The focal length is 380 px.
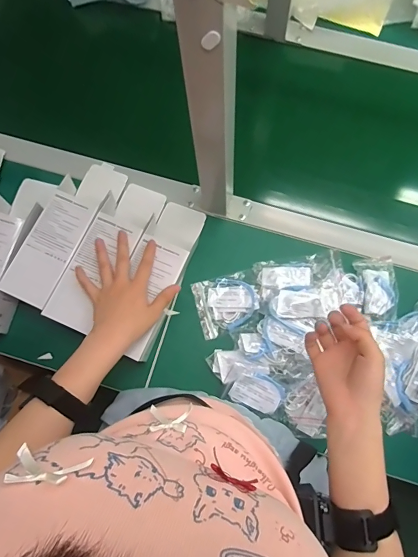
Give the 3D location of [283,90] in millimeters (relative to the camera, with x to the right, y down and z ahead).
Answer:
(169, -419, 875)

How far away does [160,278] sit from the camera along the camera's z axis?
0.51 m

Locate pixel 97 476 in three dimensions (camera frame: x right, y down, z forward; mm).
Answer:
(-66, 118, 218)

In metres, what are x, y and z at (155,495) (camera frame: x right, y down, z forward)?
(-0.032, 0.130, 0.217)

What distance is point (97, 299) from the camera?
0.48m

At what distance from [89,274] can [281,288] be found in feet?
0.90

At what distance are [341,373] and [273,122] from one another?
2.351 ft

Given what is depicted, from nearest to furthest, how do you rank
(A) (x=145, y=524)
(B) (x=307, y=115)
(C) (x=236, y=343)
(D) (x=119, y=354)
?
(A) (x=145, y=524), (D) (x=119, y=354), (C) (x=236, y=343), (B) (x=307, y=115)

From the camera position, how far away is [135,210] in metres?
0.62

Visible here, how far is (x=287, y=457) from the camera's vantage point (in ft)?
1.38

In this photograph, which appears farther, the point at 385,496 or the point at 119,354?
the point at 119,354

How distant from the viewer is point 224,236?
1.977 feet

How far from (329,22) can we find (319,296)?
0.50 meters

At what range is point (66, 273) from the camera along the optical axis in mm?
519

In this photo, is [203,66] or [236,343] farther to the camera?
[236,343]

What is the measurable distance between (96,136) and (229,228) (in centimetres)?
52.6

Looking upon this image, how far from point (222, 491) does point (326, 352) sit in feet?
0.73

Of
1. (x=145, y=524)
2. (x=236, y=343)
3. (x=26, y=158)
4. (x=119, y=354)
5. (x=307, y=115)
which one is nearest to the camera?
(x=145, y=524)

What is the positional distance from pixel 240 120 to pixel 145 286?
59.8 centimetres

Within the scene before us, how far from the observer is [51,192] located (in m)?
0.55

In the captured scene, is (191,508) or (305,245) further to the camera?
(305,245)

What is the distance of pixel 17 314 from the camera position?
1.881ft

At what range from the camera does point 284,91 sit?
87.8cm
